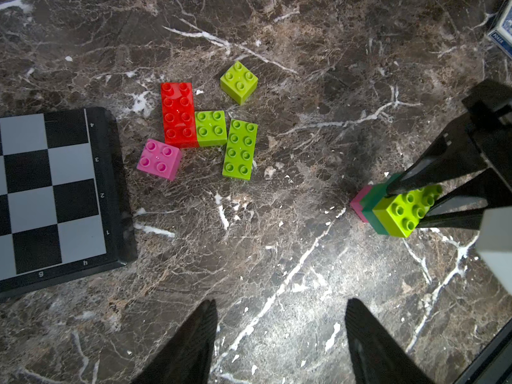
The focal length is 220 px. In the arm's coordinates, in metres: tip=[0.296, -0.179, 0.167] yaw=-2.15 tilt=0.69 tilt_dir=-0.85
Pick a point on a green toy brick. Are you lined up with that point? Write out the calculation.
Green toy brick: pixel (211, 130)
Where the gripper would land if lowered straight down: (248, 261)
Error right in the image ≈ -0.045 m
Error up in the image ≈ 0.132 m
Image right, in the arm's axes = (cos(yaw), sin(yaw)) = (cos(-2.15), sin(-2.15)) = (-0.547, -0.837)
Image up, in the arm's axes = (-sin(yaw), cos(yaw)) = (0.837, -0.547)
Move = error right × image right + error up × image up = -0.045 × (-0.547, -0.837) + 0.132 × (0.837, -0.547) = (0.135, -0.035) m
New position = tip + move = (0.296, -0.179) + (0.135, -0.035) = (0.431, -0.214) m
Distance to move = √(0.135² + (-0.035)²) = 0.139 m
Lined up (within 0.02 m)? 0.139 ≥ 0.02, so no
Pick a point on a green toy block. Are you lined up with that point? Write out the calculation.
Green toy block: pixel (239, 82)
Where the gripper would land if lowered straight down: (248, 261)
Error right in the image ≈ -0.016 m
Error up in the image ≈ 0.188 m
Image right, in the arm's axes = (cos(yaw), sin(yaw)) = (cos(-2.15), sin(-2.15)) = (-0.547, -0.837)
Image up, in the arm's axes = (-sin(yaw), cos(yaw)) = (0.837, -0.547)
Move = error right × image right + error up × image up = -0.016 × (-0.547, -0.837) + 0.188 × (0.837, -0.547) = (0.166, -0.089) m
New position = tip + move = (0.296, -0.179) + (0.166, -0.089) = (0.462, -0.268) m
Distance to move = √(0.166² + (-0.089)²) = 0.188 m
Lined up (within 0.02 m)? 0.188 ≥ 0.02, so no
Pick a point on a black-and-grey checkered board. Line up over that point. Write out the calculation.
Black-and-grey checkered board: pixel (38, 213)
Where the gripper would land if lowered straight down: (248, 261)
Error right in the image ≈ -0.181 m
Error up in the image ≈ 0.047 m
Image right, in the arm's axes = (cos(yaw), sin(yaw)) = (cos(-2.15), sin(-2.15)) = (-0.547, -0.837)
Image up, in the arm's axes = (-sin(yaw), cos(yaw)) = (0.837, -0.547)
Move = error right × image right + error up × image up = -0.181 × (-0.547, -0.837) + 0.047 × (0.837, -0.547) = (0.138, 0.126) m
New position = tip + move = (0.296, -0.179) + (0.138, 0.126) = (0.434, -0.053) m
Distance to move = √(0.138² + 0.126²) = 0.187 m
Lined up before moving (within 0.02 m)? 0.187 ≥ 0.02, so no
